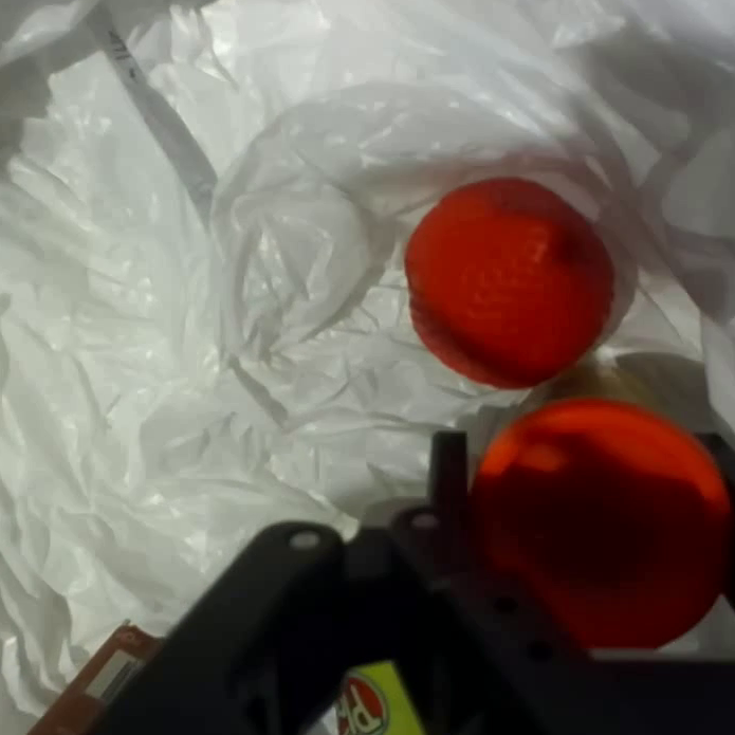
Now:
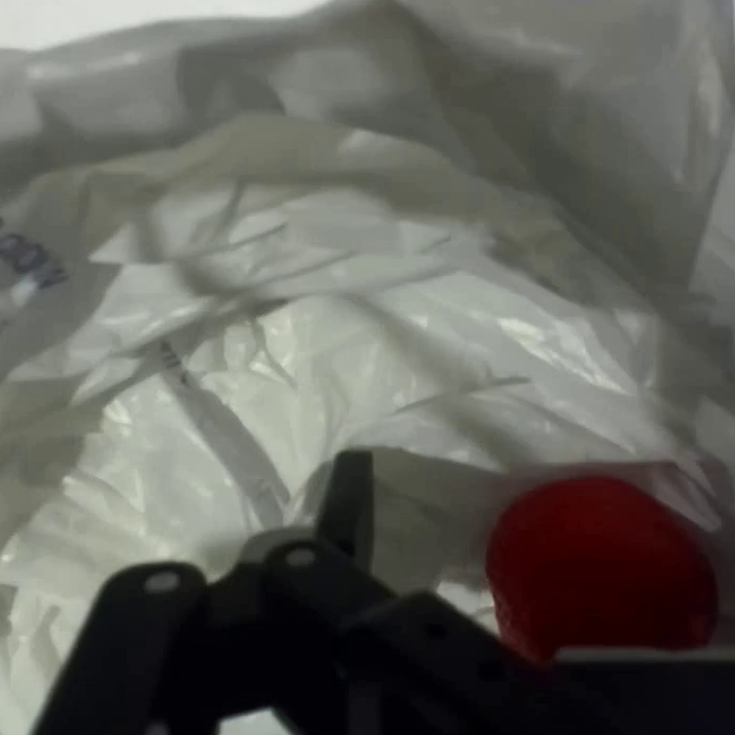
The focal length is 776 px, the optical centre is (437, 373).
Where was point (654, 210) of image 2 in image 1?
out of view
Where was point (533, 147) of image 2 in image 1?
out of view
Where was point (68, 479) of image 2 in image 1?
[16, 165]
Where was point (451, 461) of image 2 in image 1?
[382, 167]
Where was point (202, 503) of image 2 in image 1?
[145, 199]
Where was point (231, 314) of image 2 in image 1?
[175, 1]
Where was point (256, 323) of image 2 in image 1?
[201, 14]
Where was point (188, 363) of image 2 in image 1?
[136, 55]
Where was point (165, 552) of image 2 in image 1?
[106, 245]
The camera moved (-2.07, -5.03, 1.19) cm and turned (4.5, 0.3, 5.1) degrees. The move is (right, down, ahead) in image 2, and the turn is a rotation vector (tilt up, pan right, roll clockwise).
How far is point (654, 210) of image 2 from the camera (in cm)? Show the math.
In image 1: out of view, so can't triangulate
Depth ≈ 16.0 cm
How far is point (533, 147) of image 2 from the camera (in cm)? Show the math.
In image 1: out of view, so can't triangulate
Depth ≈ 16.0 cm
